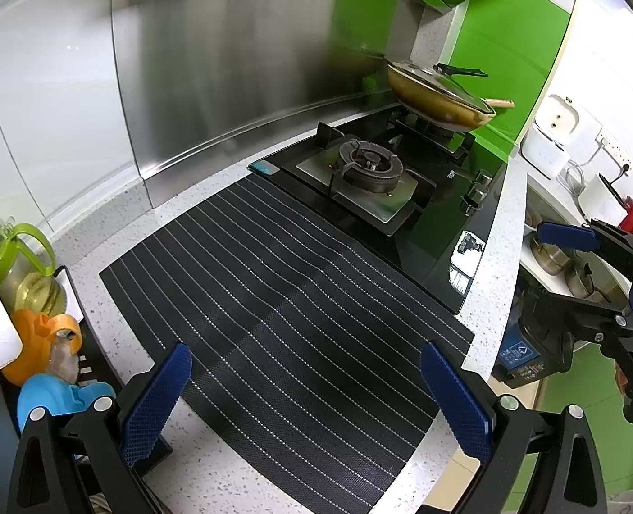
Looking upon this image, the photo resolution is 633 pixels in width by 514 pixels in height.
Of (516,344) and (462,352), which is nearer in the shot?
(462,352)

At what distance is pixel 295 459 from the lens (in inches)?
8.42

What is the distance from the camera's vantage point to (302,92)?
1.613 ft

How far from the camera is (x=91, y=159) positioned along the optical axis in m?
0.248

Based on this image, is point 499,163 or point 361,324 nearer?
point 361,324

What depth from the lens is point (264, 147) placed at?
0.502 metres

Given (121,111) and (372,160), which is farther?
(372,160)

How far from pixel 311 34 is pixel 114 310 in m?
0.552

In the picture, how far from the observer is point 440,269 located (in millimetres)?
384

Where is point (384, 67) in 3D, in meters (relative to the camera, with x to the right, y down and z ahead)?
(0.201, -0.546, 0.647)

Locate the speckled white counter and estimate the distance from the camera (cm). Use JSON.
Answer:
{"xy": [222, 498], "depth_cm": 17.5}

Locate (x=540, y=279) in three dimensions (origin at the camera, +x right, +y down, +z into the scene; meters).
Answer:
(1.033, 0.088, 0.964)

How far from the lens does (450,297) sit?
35.6 centimetres

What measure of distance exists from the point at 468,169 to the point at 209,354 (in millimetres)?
699

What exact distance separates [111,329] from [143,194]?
0.657 ft

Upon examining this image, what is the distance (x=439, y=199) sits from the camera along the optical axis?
0.493 m

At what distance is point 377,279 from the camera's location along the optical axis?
0.361m

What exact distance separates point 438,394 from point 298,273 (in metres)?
0.271
